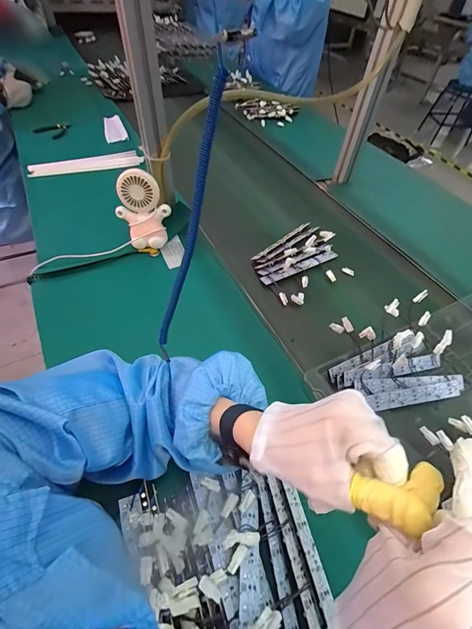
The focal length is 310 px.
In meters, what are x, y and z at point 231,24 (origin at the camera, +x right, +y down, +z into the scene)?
(-0.021, -1.519, 1.605)

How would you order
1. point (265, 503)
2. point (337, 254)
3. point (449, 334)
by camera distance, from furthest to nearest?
point (337, 254), point (449, 334), point (265, 503)

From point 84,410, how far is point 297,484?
214 mm

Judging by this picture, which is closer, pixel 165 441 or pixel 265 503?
pixel 165 441

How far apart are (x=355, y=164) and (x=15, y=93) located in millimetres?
1223

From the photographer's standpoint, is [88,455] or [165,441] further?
[165,441]

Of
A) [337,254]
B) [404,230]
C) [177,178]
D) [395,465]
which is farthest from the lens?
[404,230]

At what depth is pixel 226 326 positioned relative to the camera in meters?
0.835

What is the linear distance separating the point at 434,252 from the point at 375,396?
56.9cm

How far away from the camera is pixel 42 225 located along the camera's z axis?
1.040m

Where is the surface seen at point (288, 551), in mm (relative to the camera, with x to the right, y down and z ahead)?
(60, 270, 349)

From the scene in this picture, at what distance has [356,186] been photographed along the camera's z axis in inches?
33.19

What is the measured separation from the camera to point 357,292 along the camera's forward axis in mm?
625

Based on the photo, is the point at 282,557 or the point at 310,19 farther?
the point at 310,19

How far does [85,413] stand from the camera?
29.9cm

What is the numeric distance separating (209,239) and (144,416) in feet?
1.458

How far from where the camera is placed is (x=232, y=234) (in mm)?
689

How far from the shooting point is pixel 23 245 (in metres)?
1.499

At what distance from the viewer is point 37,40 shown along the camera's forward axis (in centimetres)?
138.8

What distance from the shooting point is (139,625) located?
0.763ft

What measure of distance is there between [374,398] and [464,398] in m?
0.161

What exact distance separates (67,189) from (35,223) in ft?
0.707

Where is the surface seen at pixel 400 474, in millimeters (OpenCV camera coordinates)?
(98, 95, 182)
